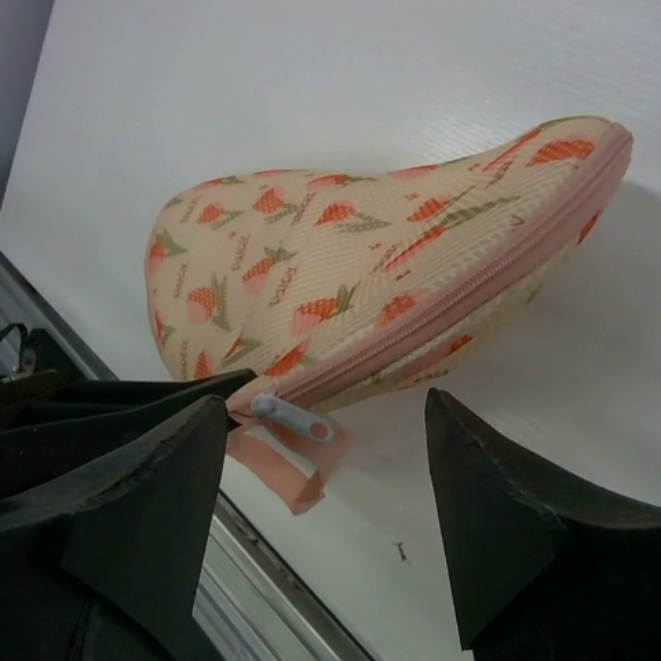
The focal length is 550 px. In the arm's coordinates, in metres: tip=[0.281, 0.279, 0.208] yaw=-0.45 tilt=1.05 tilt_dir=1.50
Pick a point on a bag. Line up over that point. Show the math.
Bag: pixel (238, 255)
Spot straight below the gripper: (356, 401)
Gap right in the picture: about -0.094 m
Gap up in the picture: about 0.063 m
Picture right, in the arm's axes = (cos(yaw), sin(yaw)) = (cos(-0.45), sin(-0.45)) = (0.900, -0.435)
Picture up, in the arm's axes = (-sin(yaw), cos(yaw)) = (0.435, 0.900)
Move = gap right * picture right + gap up * picture up = -0.094 * (0.900, -0.435) + 0.063 * (0.435, 0.900) = (-0.057, 0.098) m
Target = tip + move = (0.281, 0.279) + (-0.057, 0.098) = (0.224, 0.377) m
Distance to move = sqrt((-0.057)^2 + 0.098^2) = 0.113 m
Lined up before the move (within 0.02 m)? 0.113 >= 0.02, so no
